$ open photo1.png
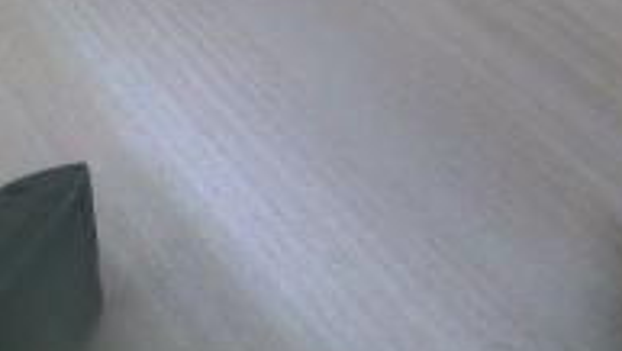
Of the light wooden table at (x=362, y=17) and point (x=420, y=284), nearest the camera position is point (x=420, y=284).
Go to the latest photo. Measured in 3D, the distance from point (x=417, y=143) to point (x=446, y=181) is 0.008 m.
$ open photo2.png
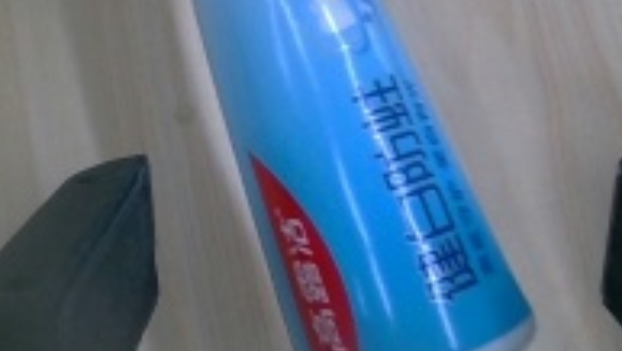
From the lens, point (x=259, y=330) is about 0.192 m away.
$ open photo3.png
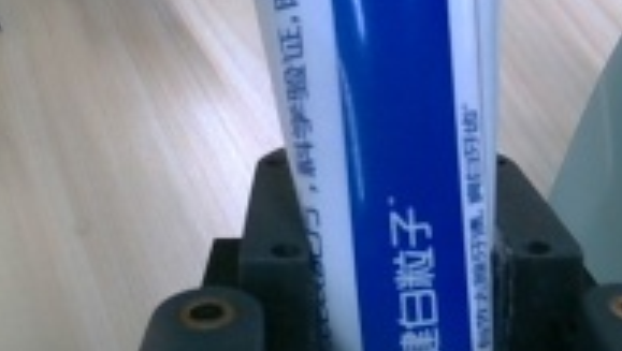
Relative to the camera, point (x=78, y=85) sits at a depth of 0.267 m.
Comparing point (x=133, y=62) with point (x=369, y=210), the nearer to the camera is point (x=369, y=210).
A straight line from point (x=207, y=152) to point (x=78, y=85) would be 0.059 m long.
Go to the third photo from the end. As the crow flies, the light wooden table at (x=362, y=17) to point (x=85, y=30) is 0.050 m.
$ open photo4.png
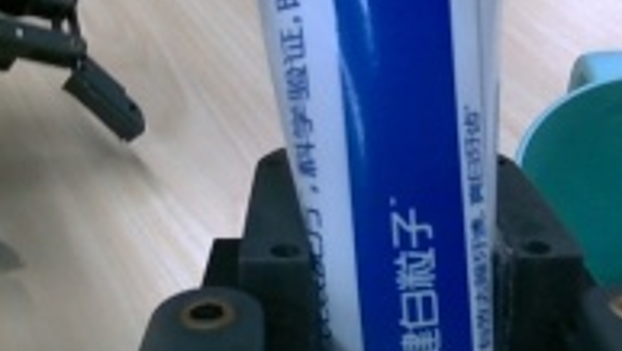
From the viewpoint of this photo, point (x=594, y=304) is 0.074 m away.
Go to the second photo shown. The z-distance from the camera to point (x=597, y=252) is 0.216 m.
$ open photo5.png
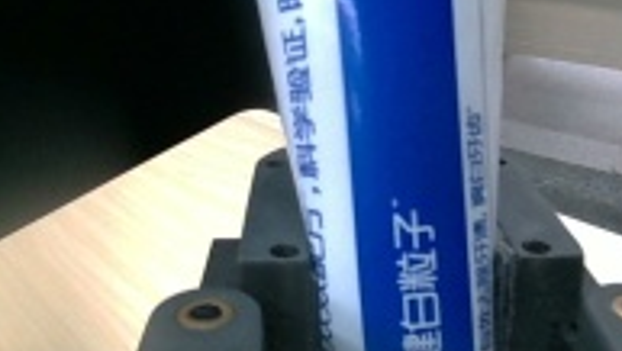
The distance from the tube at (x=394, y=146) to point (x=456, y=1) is 0.016 m.
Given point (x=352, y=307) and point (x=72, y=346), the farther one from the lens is point (x=72, y=346).
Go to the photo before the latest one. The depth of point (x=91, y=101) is 0.312 m.
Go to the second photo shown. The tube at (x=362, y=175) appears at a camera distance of 0.093 m.
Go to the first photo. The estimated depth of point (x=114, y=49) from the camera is 0.124 m.
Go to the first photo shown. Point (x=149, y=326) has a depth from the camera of 0.102 m.
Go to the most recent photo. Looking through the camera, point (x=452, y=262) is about 0.074 m away.
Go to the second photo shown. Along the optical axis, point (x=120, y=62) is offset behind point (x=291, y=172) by 0.105 m.
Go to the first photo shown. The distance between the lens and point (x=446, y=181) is 0.112 m.
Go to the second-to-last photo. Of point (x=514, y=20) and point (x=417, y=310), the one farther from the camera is point (x=514, y=20).
